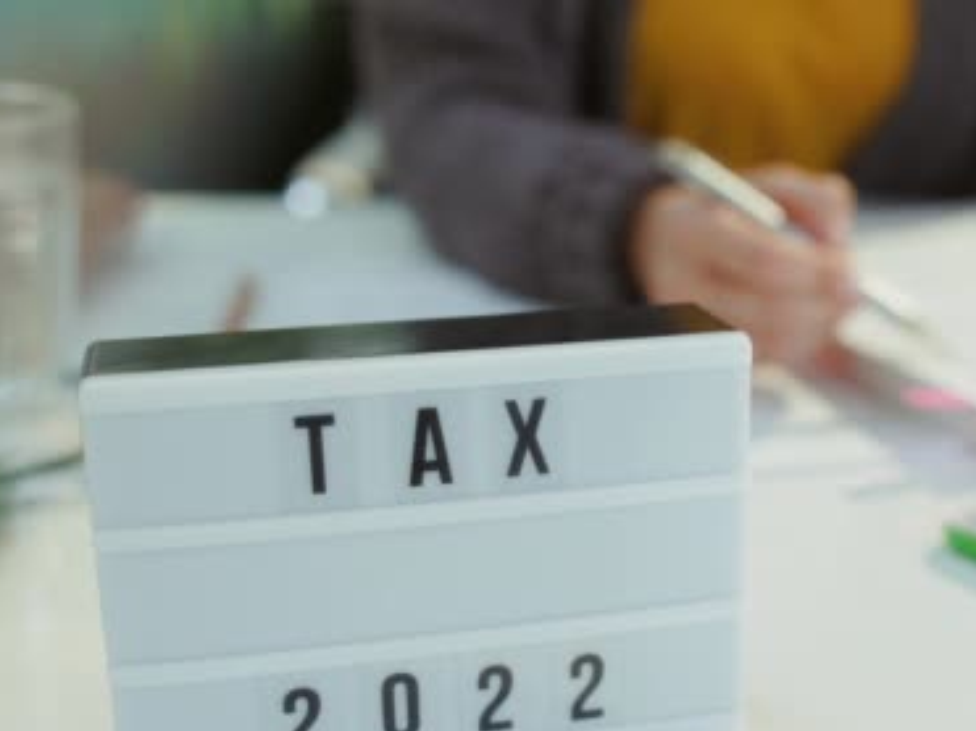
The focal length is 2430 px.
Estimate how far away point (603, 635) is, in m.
0.705
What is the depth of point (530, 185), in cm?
101.8
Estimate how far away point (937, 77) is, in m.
1.273
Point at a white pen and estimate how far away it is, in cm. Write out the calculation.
Location: (777, 222)
Endpoints: (658, 143), (929, 332)
Size in the image = √((929 - 658)² + (332 - 143)²) = 330 px
Actual size ≈ 13.0 cm
Depth = focal length × actual size / size in the image = 2430 × 13.0 / 330 = 95.7 cm
